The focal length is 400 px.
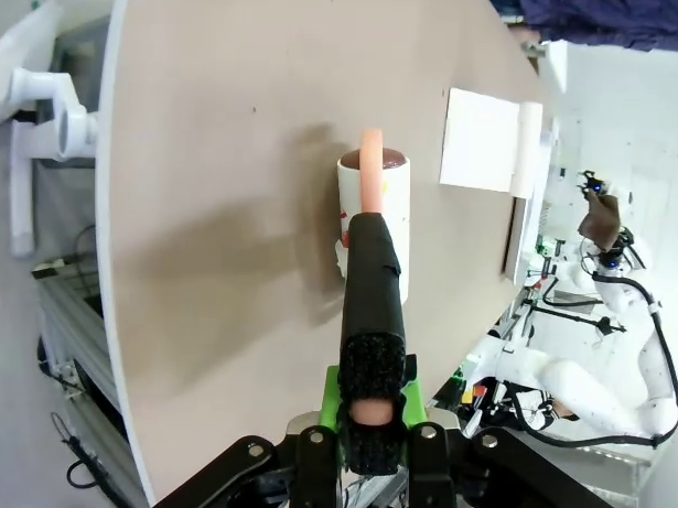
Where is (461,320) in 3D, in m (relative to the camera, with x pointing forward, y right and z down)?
(0.611, 0.196, 0.105)

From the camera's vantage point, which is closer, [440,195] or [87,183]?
[440,195]

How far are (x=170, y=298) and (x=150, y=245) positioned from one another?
2.9 centimetres

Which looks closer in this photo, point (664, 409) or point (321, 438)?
point (321, 438)

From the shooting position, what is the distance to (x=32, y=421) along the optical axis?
75.8cm

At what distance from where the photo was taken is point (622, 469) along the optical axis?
2947 mm

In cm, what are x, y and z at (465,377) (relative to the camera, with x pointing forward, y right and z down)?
(108.0, 36.9, 35.7)

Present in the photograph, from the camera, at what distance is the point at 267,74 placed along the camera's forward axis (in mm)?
194

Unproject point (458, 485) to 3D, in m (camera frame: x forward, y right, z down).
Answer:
(0.094, 0.033, 0.064)

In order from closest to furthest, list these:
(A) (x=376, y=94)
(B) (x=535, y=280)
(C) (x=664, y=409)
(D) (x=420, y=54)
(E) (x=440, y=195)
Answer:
(A) (x=376, y=94), (D) (x=420, y=54), (E) (x=440, y=195), (C) (x=664, y=409), (B) (x=535, y=280)

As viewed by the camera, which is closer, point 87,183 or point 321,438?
point 321,438

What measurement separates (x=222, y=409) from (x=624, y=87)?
13.393 ft

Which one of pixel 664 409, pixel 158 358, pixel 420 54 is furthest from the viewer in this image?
pixel 664 409

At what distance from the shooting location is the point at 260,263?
0.730 ft

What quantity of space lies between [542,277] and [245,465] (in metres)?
2.243

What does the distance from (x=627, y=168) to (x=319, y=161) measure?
3.840 meters

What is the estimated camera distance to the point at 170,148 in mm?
160

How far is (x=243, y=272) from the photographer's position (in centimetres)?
21.3

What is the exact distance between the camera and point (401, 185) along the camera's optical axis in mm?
219

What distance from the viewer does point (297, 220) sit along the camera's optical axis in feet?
0.789

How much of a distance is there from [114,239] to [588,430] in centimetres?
458.8

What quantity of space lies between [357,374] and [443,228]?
14.19 inches

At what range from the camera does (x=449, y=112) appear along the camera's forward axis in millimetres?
389
